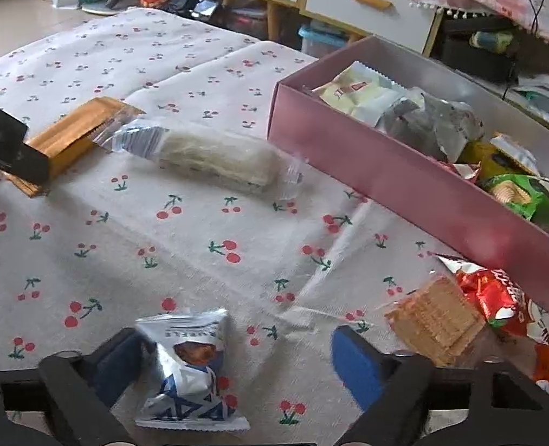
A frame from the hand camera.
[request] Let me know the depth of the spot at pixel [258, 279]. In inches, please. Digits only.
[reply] 7.6
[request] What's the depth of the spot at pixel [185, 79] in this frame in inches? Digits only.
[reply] 13.1
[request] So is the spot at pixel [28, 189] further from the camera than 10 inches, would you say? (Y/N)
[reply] N.
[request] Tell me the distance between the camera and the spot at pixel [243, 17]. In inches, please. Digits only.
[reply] 47.8
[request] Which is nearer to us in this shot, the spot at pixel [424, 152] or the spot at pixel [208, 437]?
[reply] spot at pixel [208, 437]
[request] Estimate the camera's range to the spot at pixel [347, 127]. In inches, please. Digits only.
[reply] 9.4
